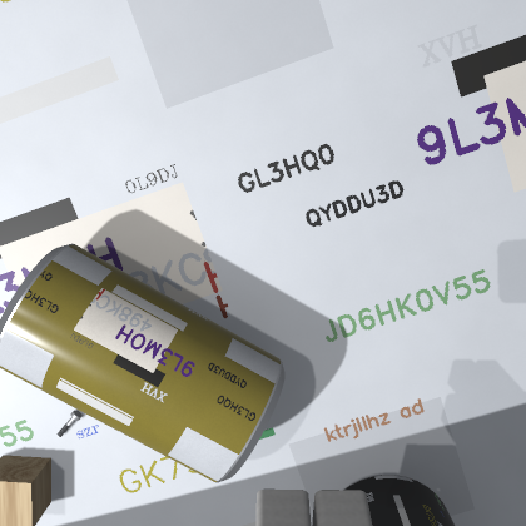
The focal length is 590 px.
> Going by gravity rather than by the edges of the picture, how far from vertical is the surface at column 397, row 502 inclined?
0 degrees
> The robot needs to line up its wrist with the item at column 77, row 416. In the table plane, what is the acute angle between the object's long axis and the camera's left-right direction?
49 degrees
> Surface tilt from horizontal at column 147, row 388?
6 degrees
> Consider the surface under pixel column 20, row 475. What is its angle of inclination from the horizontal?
90 degrees
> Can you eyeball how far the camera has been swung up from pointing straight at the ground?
9 degrees
